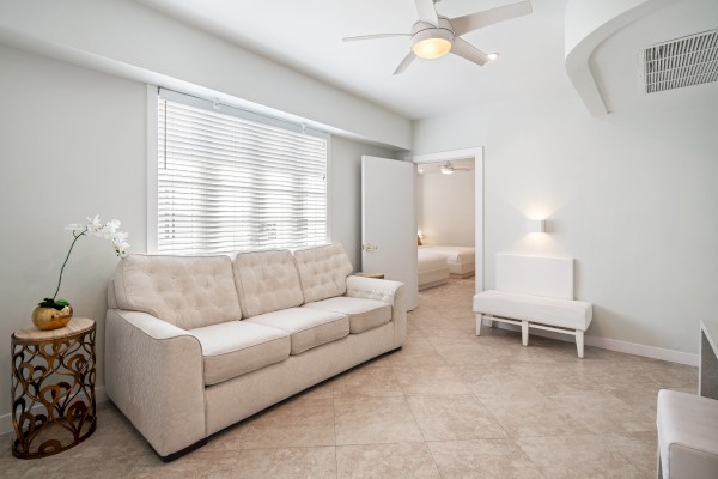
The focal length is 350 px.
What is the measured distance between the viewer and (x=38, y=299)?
2197 millimetres

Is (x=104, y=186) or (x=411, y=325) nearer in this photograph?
(x=104, y=186)

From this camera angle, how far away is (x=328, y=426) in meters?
2.17

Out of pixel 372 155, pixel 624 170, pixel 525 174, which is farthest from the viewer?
pixel 372 155

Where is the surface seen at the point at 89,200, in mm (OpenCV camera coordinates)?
(-1859, -268, 2404)

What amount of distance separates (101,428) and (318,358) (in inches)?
55.2

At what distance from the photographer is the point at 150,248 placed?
271 cm

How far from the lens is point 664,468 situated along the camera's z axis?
46.6 inches

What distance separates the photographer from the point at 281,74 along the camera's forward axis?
130 inches

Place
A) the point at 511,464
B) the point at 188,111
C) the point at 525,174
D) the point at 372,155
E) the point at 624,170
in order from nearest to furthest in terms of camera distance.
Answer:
the point at 511,464 → the point at 188,111 → the point at 624,170 → the point at 525,174 → the point at 372,155

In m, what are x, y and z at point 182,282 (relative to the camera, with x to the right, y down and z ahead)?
(-1.31, 0.32, 2.59)

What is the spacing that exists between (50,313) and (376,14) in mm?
2757

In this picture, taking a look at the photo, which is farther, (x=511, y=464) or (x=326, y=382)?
(x=326, y=382)

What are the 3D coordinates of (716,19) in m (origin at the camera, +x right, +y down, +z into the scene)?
(1.85, -1.14, 1.81)

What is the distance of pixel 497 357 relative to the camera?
10.9ft

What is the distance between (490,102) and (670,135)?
1.82 metres

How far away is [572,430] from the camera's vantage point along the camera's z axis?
2.12 m

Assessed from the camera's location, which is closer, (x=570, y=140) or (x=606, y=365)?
(x=606, y=365)

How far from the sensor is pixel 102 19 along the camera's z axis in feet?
7.22

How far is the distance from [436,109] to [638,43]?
105 inches

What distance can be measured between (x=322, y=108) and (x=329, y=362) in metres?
2.56

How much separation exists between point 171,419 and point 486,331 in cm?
343

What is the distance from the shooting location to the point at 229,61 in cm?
289
